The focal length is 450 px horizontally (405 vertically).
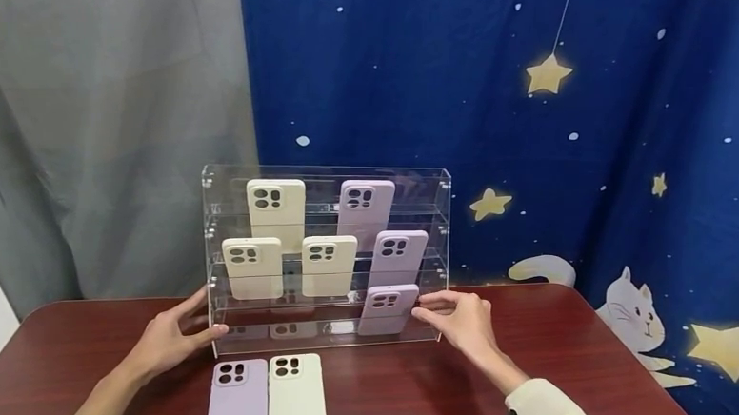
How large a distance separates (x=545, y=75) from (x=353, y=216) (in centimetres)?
36.7

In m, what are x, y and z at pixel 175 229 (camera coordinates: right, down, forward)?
(-0.309, 0.040, 0.735)

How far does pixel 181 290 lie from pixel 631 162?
82.5cm

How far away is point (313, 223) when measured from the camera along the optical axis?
0.709 metres

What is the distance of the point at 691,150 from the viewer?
2.069 feet

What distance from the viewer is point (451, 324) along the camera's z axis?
579 mm

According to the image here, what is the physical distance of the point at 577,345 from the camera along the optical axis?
765 mm

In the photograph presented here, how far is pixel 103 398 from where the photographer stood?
0.482m

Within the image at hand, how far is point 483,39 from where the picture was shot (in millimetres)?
633

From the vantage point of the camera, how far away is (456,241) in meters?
0.818

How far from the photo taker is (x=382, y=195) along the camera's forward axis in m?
0.638

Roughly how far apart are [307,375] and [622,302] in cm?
55.5

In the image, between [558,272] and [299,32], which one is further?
[558,272]

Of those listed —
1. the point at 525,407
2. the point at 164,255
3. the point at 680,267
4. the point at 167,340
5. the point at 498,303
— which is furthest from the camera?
the point at 498,303

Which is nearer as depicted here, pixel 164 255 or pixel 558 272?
pixel 164 255

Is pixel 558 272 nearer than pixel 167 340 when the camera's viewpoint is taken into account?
No

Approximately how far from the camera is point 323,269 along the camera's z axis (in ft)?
2.159

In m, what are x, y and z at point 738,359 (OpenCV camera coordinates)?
(0.525, 0.239, 0.597)

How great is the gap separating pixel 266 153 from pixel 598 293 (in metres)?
0.672

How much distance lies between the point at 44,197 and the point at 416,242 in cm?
59.9

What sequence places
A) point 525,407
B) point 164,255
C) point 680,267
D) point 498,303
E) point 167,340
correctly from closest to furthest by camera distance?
point 525,407, point 167,340, point 680,267, point 164,255, point 498,303

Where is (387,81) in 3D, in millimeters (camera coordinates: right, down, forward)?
(26, -194, 647)

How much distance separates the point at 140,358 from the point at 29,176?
0.403 meters
